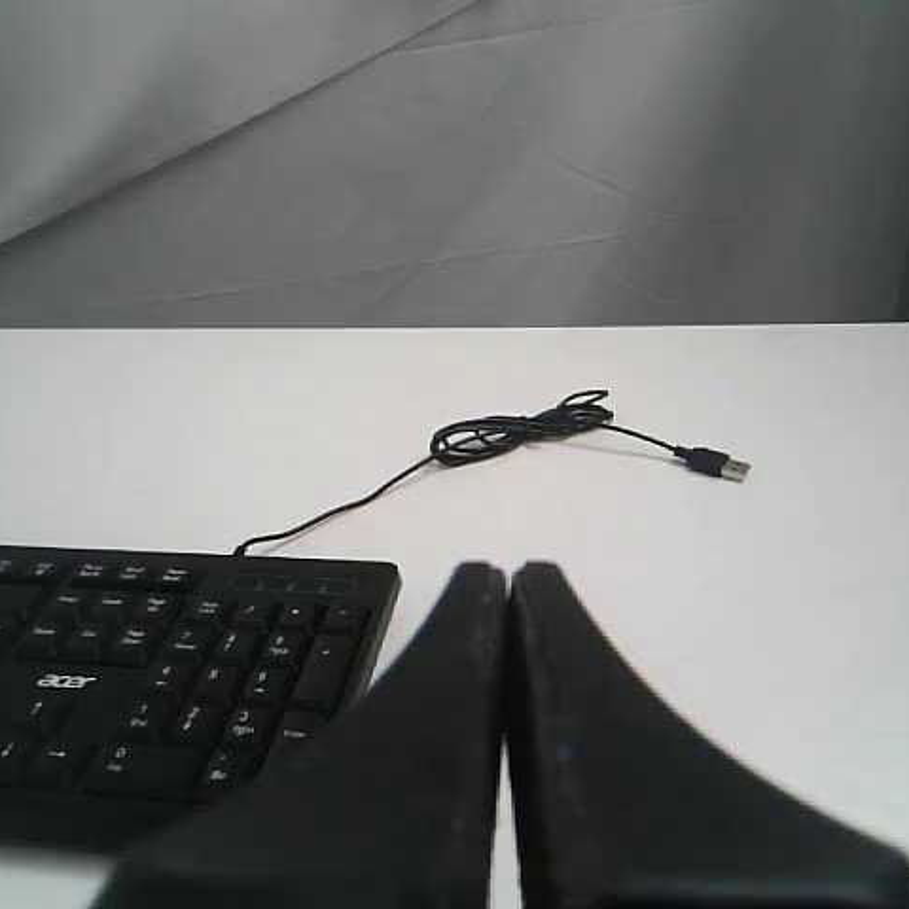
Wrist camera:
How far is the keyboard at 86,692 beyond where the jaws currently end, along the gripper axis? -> Approximately 7.8 inches
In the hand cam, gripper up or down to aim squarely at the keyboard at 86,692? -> Down
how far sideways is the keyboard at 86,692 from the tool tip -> 6.0 inches to the left
